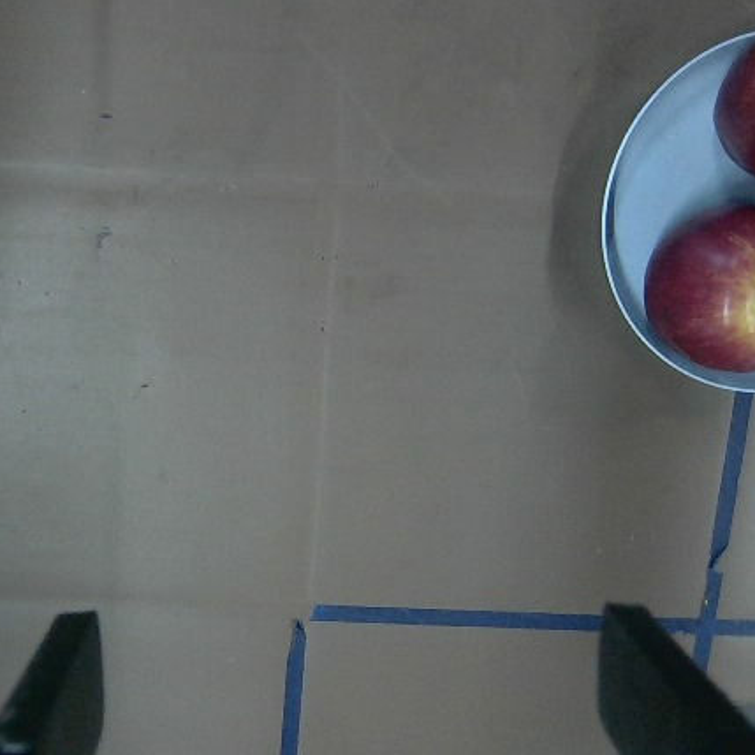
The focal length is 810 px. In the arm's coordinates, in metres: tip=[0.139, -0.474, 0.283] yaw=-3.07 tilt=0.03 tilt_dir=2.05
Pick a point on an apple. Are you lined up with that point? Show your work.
Apple: at (741, 287)
Spot straight below the gripper: (304, 379)
Error right in the image ≈ 0.195 m
Error up in the image ≈ 0.050 m
Image right, in the arm's axes = (cos(yaw), sin(yaw)) = (cos(-3.07), sin(-3.07)) = (-0.997, -0.072)
Image up, in the arm's axes = (-sin(yaw), cos(yaw)) = (0.072, -0.997)
Move = error right × image right + error up × image up = 0.195 × (-0.997, -0.072) + 0.050 × (0.072, -0.997) = (-0.191, -0.064) m
Target = tip + move = (0.139, -0.474) + (-0.191, -0.064) = (-0.052, -0.538) m
Distance to move = √((-0.191)² + (-0.064)²) = 0.201 m
Lined up (within 0.02 m)? 0.201 ≥ 0.02, so no
